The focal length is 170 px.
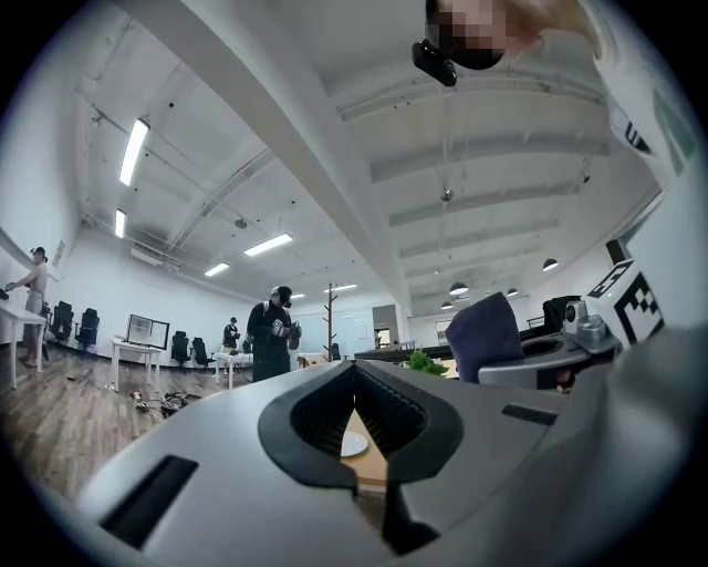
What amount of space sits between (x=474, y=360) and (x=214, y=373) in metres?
6.05

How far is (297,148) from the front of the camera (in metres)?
0.84

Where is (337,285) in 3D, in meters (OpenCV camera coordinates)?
(-0.507, 0.174, 6.133)

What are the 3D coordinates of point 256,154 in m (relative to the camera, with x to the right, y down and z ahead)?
(-1.386, -1.829, 1.903)

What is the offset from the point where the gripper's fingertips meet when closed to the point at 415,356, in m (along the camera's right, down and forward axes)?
(0.338, 0.358, 0.727)

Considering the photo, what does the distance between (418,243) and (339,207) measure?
12.282 feet

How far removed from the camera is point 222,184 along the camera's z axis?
218.8 cm

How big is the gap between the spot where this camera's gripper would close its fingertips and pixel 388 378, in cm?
3.1

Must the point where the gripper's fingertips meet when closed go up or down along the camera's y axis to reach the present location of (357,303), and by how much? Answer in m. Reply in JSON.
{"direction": "down", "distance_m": 0.789}

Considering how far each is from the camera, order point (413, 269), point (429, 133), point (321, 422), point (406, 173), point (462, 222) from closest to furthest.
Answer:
point (321, 422)
point (429, 133)
point (406, 173)
point (462, 222)
point (413, 269)

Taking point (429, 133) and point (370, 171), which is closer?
point (429, 133)

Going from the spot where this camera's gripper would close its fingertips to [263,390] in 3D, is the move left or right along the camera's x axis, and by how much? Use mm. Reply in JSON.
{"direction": "left", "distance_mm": 48}

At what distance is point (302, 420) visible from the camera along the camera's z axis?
0.183 feet

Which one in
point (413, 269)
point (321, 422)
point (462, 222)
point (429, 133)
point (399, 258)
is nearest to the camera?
point (321, 422)

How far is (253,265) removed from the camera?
4993 mm

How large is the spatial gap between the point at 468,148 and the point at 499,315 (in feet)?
10.84

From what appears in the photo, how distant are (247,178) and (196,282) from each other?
4.24 metres

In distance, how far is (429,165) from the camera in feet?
7.40

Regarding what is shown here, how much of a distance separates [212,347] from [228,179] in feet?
16.52

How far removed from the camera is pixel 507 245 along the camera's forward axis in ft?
14.06

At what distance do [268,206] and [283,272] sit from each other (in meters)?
3.04

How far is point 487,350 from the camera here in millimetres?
135

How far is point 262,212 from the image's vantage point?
314.6cm

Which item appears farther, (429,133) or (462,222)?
(462,222)

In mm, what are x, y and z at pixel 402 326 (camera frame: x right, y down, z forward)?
(1674, 1523, 5355)

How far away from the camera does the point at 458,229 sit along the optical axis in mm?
3967

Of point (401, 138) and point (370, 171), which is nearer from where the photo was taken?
point (401, 138)
